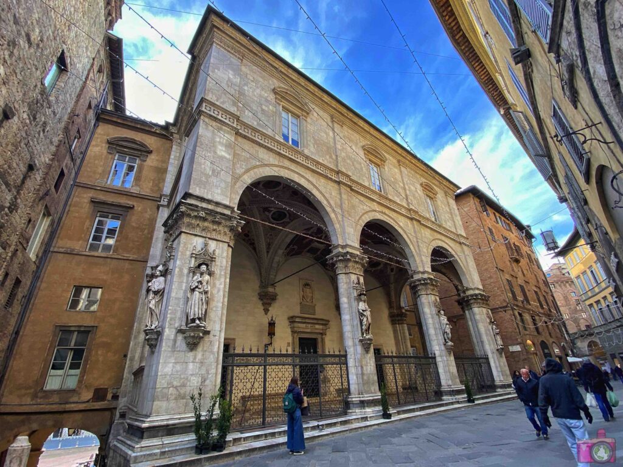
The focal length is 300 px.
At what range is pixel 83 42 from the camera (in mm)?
11203

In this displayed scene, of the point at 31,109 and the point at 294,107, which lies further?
the point at 294,107

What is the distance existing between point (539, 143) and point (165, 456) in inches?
615

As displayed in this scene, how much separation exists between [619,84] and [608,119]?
0.60 m

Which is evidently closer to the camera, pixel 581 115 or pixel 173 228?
pixel 581 115

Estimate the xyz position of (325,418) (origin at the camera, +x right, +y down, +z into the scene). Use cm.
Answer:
(36, 486, 789)

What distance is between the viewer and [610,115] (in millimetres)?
4195

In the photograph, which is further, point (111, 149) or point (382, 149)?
point (382, 149)

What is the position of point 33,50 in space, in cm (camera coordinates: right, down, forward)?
(-732, -482, 790)

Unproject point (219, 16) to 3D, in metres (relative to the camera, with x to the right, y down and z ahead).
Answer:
(-3.30, -7.81, 10.82)

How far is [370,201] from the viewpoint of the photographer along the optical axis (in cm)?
1333

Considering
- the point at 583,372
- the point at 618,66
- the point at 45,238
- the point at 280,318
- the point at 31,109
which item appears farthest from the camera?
the point at 280,318

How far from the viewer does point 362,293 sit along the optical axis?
33.2ft

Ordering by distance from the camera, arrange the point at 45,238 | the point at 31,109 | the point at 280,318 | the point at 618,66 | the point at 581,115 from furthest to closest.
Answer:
the point at 280,318 → the point at 45,238 → the point at 31,109 → the point at 581,115 → the point at 618,66

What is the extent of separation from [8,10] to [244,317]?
11.6 metres

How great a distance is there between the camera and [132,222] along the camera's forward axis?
36.6 ft

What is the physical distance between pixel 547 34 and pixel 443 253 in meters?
14.1

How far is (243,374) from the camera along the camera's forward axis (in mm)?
11078

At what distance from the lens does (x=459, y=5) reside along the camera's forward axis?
37.6 ft

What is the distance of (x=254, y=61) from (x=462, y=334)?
66.8 ft

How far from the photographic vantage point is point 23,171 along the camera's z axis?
27.4 ft

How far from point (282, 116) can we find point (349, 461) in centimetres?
1114

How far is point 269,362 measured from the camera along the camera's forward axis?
7844 mm
